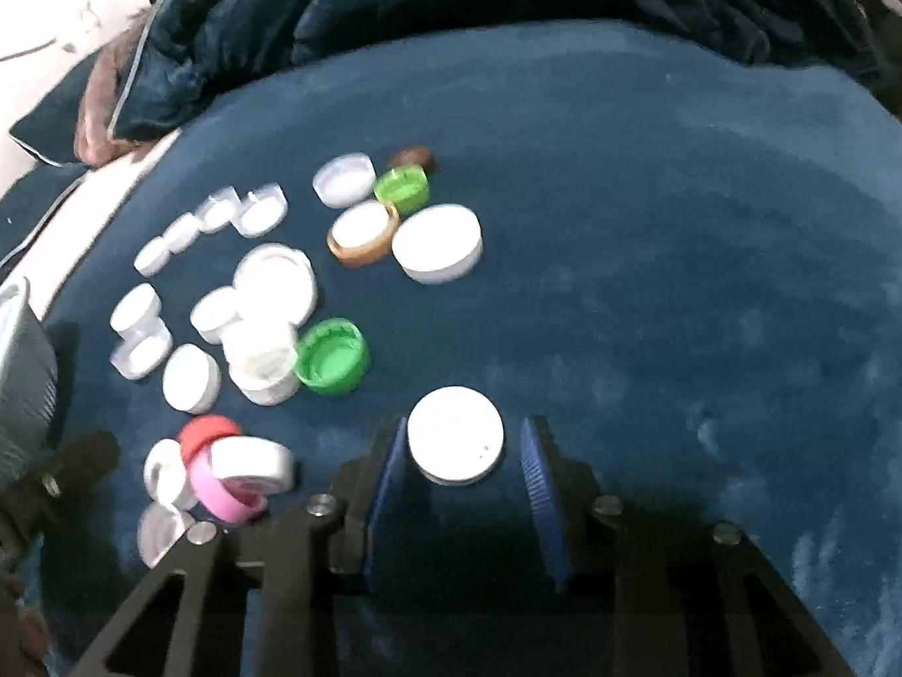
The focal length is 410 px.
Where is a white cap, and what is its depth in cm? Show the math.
Position in the image: (456, 443)
Endpoints: (451, 387), (460, 486)
Span in pixels = sqrt((460 - 451)^2 + (486 - 387)^2) = 99 px
Physical span ≈ 3.2 cm
Depth = focal length * physical span / span in pixels = 410 * 3.2 / 99 = 13.3 cm
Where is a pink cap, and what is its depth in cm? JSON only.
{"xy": [225, 498], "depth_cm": 11.3}
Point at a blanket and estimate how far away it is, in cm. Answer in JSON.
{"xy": [729, 307], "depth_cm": 13.9}
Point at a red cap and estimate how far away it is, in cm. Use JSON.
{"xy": [205, 433], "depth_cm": 12.5}
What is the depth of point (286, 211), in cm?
24.8
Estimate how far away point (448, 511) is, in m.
0.118
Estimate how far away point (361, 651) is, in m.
0.094
